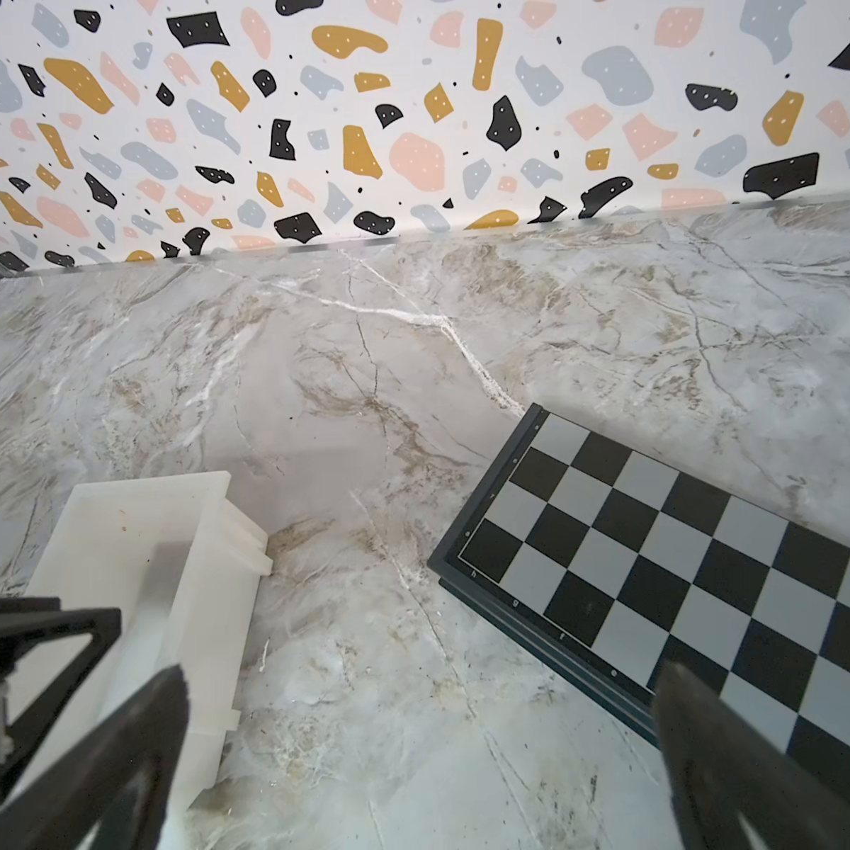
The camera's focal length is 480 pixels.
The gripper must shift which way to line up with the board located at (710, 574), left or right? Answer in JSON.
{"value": "right"}
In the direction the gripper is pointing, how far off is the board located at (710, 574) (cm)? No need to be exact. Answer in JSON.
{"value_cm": 12}
